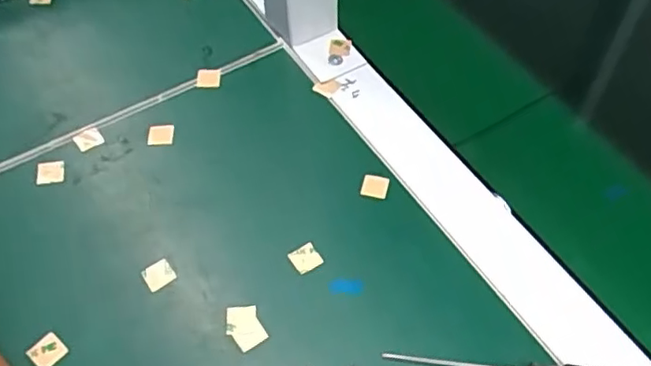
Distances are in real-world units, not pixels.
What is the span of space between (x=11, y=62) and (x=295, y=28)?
203mm

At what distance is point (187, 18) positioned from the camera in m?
0.476

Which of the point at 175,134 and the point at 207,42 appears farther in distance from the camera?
the point at 207,42

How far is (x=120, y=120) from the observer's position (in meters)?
0.415

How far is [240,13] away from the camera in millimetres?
477

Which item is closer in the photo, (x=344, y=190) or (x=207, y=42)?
(x=344, y=190)

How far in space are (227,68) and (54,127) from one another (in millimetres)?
119

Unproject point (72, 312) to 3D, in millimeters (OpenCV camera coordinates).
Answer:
(-137, 71, 344)

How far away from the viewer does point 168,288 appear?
0.350 metres

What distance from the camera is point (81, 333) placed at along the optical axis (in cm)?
33.7

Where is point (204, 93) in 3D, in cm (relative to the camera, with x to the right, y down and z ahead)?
(-8.3, -6.3, 43.4)

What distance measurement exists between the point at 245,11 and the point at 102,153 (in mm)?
159

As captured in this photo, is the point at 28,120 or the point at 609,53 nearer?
the point at 28,120

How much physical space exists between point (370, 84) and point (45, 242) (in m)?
0.229

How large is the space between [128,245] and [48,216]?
2.12 inches

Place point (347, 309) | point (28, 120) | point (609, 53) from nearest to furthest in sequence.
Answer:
point (347, 309) < point (28, 120) < point (609, 53)

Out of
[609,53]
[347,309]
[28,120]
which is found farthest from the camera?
[609,53]

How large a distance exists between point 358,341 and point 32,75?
29.7cm

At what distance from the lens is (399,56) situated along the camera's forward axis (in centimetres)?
67.6

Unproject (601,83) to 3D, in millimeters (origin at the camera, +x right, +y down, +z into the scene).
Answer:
(383, -138, 819)

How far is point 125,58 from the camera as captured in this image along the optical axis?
1.497 feet

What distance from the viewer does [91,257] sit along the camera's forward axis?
364 mm

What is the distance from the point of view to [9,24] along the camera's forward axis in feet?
1.586
